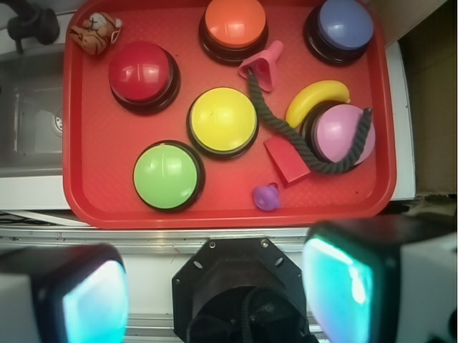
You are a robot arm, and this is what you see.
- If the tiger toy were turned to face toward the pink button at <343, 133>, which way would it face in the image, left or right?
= right
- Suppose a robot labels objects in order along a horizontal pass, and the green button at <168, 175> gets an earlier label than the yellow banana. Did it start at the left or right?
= left
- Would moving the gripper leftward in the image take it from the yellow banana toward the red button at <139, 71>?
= yes
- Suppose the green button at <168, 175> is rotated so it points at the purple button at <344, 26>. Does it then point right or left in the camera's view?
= right
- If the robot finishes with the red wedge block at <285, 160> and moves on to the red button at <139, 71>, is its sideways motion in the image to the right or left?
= left
